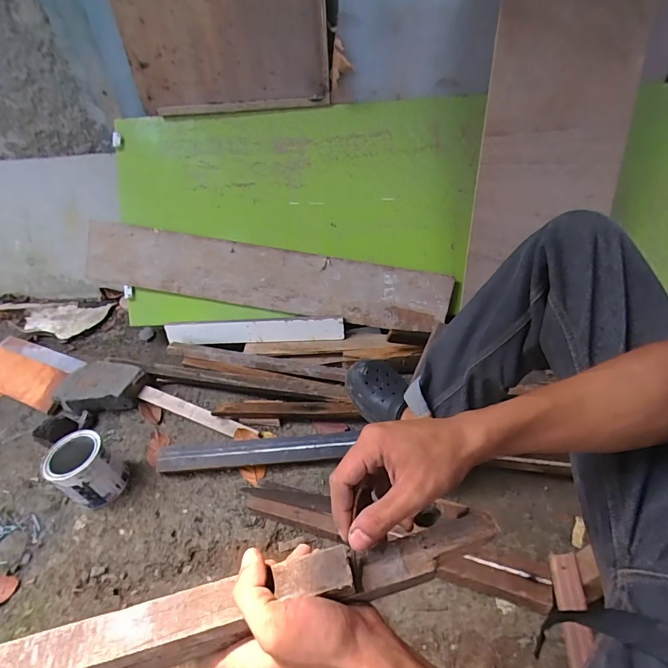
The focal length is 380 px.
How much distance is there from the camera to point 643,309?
437 mm

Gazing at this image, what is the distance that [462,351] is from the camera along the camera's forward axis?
62.7 cm

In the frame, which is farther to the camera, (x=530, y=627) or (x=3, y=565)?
(x=3, y=565)

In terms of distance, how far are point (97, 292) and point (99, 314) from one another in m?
0.154

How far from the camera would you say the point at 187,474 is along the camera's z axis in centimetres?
84.1

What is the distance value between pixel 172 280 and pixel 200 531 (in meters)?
0.632

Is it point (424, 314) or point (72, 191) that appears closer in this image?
point (424, 314)

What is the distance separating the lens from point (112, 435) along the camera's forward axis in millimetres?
926

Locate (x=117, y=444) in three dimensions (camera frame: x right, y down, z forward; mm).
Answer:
(-518, 264, 909)

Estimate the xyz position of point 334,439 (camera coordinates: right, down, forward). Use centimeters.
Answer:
(0.1, 22.8, 82.5)

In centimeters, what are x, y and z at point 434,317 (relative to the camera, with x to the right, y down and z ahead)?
(27.4, -4.5, 103.5)

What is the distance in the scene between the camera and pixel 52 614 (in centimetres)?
65.1

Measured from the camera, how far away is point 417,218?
110.0 cm

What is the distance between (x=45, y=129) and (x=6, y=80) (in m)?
0.127

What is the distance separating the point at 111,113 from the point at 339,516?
1.229 metres

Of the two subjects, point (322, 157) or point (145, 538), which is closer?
point (145, 538)

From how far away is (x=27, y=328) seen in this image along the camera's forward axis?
1205mm

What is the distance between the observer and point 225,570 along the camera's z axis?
70.2cm

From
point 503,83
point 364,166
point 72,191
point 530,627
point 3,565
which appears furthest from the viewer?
point 72,191

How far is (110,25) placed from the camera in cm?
86.0

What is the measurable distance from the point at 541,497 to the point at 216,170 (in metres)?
1.086

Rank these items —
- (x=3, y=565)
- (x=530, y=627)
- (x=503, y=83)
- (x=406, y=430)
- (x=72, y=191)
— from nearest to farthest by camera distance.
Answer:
(x=406, y=430) → (x=530, y=627) → (x=3, y=565) → (x=503, y=83) → (x=72, y=191)

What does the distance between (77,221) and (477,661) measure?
1.503 meters
